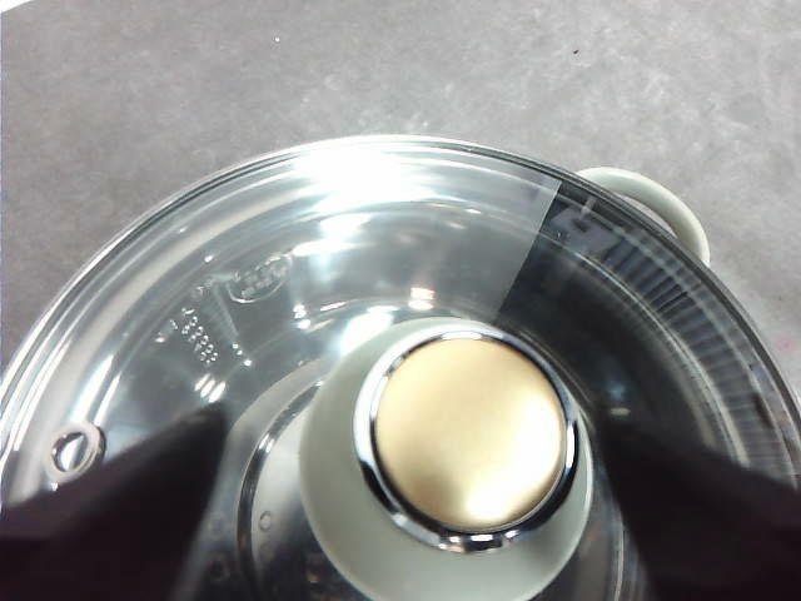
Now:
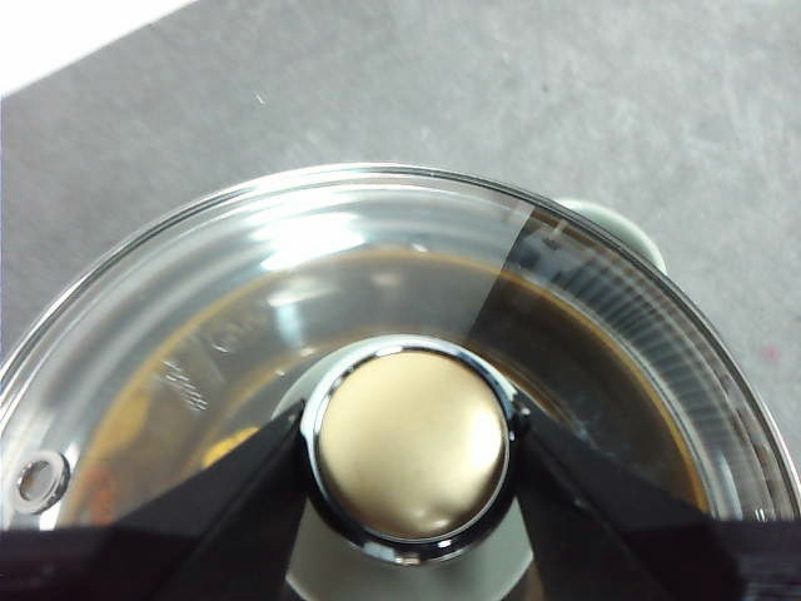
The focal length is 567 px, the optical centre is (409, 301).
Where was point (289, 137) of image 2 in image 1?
[307, 82]
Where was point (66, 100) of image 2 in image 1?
[71, 24]
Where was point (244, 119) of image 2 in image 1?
[260, 59]
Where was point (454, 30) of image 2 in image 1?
out of view
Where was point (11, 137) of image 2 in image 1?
[11, 59]
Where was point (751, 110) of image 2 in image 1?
[784, 93]
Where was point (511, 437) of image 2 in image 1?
moved
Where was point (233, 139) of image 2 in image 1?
[247, 80]
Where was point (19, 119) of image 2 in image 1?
[20, 41]
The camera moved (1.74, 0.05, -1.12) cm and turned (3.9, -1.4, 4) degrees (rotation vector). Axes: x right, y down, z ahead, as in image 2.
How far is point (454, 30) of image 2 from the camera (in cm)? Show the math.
Same point in image 1: out of view, so can't triangulate
Estimated depth ≈ 50.3 cm
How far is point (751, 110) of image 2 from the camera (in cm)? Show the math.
Same point in image 1: (784, 93)
Lens distortion: small
Without the rotation = (784, 93) rotated by (-3.9, 1.4, -4) degrees = (781, 107)
Disparity in x = 781 − 751 = 30 px
Pixels from centre = 781 − 409 = 372 px
Depth = (focal length × move right − pixels from centre × move ahead) / disparity = (567 × 1.74 − 372 × (-1.12)) / 30 = (986.58 − (-416.64)) / 30 = 1403.22 / 30 = 46.8 cm
